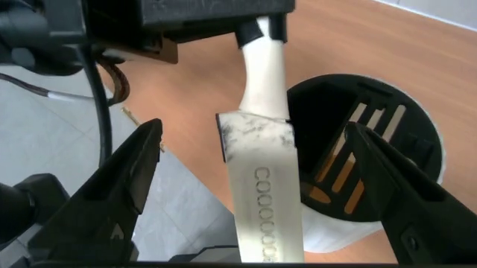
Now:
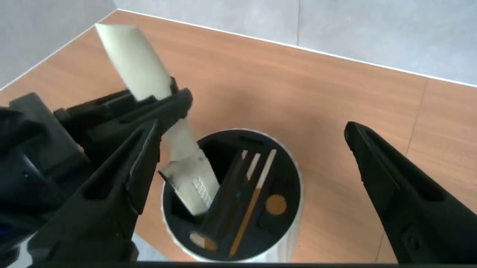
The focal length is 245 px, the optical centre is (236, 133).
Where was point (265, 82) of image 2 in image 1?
[353, 41]
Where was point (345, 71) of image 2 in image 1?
[458, 42]
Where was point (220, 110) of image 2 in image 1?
[296, 64]
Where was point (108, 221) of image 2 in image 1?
on the gripper
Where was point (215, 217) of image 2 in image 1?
[328, 167]
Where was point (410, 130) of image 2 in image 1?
out of view
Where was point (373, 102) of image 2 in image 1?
out of view
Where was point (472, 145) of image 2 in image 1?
out of view
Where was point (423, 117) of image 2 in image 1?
out of view
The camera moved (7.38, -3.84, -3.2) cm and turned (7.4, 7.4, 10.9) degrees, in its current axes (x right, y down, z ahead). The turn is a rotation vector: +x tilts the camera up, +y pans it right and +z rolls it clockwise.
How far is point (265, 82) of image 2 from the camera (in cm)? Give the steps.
Same point in image 1: (353, 41)
Lens distortion: small
Without the rotation = (353, 41) rotated by (-7.4, -7.4, -10.9) degrees = (298, 63)
Disparity in x = 298 − 265 = 33 px
Pixels from centre = 298 − 236 = 62 px
Depth = (focal length × move right − pixels from centre × move ahead) / disparity = (245 × 7.38 − 62 × (-3.2)) / 33 = (1808.1 − (-198.4)) / 33 = 2006.5 / 33 = 60.8 cm
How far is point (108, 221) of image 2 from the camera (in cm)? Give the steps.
Same point in image 1: it moves with the camera, so can't triangulate
Depth ≈ 6.9 cm
